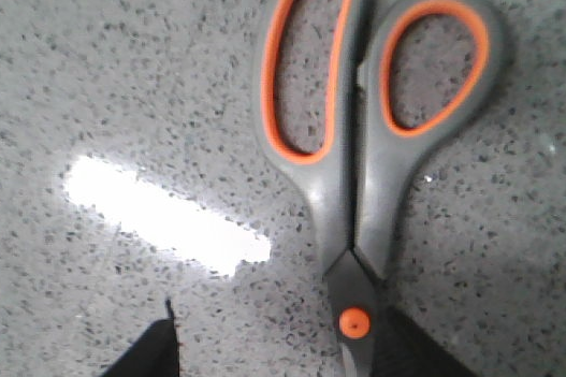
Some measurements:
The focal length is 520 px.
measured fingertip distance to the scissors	7.7 centimetres
